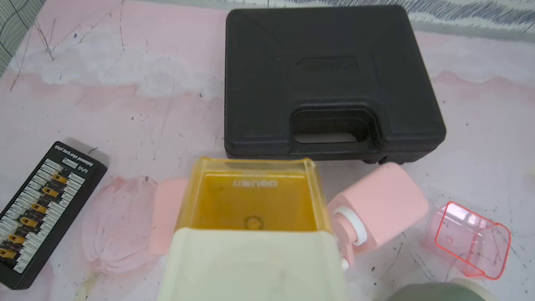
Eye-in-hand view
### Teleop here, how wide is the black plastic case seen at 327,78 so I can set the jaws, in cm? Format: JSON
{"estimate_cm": 22.7}

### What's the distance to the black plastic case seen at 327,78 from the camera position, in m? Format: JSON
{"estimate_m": 0.291}

